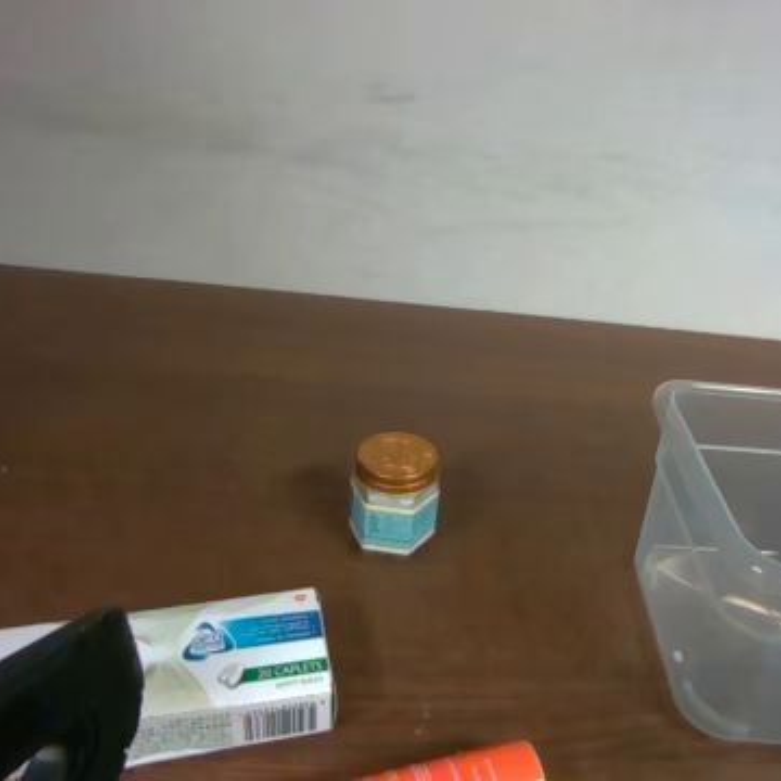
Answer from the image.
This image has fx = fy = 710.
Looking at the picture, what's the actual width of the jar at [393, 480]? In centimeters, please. around 4.0 centimeters
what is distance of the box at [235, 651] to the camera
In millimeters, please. around 261 millimeters
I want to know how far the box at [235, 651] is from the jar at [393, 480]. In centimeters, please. around 10.2 centimeters
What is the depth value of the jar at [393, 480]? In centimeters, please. around 33.1 centimeters
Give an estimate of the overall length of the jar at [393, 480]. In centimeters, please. around 5.9 centimeters
